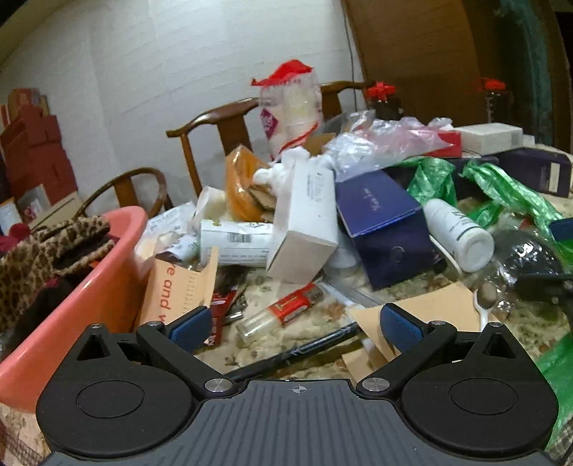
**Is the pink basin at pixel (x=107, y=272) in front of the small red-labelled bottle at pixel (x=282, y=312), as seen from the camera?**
yes

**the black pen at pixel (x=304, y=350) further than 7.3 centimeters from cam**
yes

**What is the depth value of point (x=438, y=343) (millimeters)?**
Maybe 73 millimeters.

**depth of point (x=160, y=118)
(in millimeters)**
It's about 1124 millimeters away.

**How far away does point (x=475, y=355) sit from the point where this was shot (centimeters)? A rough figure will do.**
I'd say 6 centimeters.

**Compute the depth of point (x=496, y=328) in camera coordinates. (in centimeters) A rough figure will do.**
Roughly 8 centimeters from the viewpoint.

